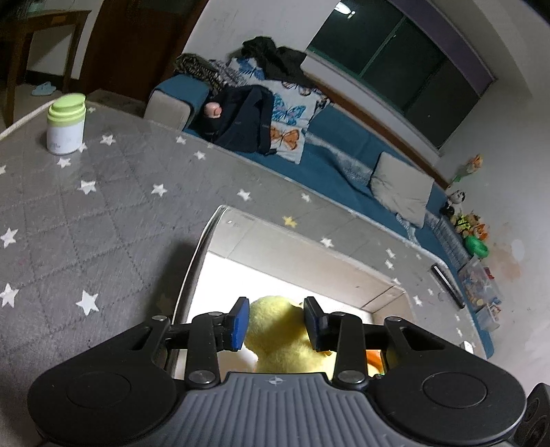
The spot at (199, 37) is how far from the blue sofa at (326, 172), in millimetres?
1331 mm

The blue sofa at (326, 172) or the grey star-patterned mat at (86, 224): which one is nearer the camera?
the grey star-patterned mat

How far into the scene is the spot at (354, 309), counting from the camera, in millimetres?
348 mm

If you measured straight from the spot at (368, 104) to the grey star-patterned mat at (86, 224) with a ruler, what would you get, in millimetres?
2523 mm

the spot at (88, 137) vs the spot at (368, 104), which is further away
the spot at (368, 104)

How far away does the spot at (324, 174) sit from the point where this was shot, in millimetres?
1572 mm

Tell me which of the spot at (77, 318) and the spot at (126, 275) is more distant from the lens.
the spot at (126, 275)

